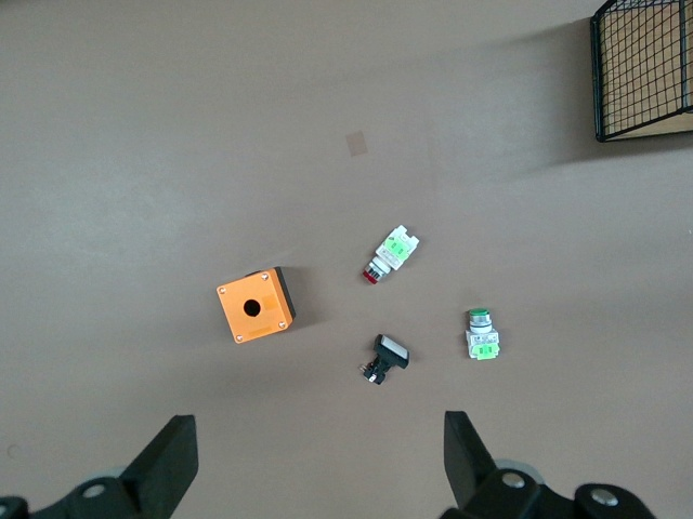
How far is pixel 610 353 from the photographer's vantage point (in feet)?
1.88

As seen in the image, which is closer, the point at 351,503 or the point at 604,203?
the point at 604,203

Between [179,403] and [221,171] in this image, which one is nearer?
[221,171]

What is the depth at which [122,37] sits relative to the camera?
55.4 cm

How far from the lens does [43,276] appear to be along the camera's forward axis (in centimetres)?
59.7

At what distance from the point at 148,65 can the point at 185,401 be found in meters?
0.47

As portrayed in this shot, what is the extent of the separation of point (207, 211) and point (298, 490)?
0.43 meters

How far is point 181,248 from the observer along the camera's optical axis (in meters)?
0.58

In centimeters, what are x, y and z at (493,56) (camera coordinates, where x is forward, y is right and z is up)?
(53.6, 18.4, 26.7)

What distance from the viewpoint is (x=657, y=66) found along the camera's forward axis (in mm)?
419

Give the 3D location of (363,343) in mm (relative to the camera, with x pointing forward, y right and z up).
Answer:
(587, 19, -110)

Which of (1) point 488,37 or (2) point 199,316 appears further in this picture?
(2) point 199,316

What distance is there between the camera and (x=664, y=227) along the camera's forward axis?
55.0 centimetres

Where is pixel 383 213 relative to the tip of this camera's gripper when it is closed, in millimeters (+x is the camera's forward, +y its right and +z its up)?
(401, 56, 131)

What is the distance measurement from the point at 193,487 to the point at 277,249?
38.4 centimetres

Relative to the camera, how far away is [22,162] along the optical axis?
0.58 meters

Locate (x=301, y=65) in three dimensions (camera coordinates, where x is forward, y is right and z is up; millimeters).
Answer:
(547, -63, 261)

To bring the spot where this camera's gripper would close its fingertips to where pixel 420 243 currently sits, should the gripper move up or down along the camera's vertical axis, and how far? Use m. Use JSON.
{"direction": "up", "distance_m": 0.090}

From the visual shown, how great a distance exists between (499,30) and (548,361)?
1.457ft

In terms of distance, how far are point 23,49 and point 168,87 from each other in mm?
202

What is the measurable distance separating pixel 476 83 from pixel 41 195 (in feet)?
2.01

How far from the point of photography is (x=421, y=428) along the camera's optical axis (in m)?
0.60

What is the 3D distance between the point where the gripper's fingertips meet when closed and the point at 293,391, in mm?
457

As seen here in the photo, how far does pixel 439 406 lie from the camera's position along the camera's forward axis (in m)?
0.59

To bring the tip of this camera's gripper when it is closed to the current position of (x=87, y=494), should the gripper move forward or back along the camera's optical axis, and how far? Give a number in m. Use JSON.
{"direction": "back", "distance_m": 0.063}
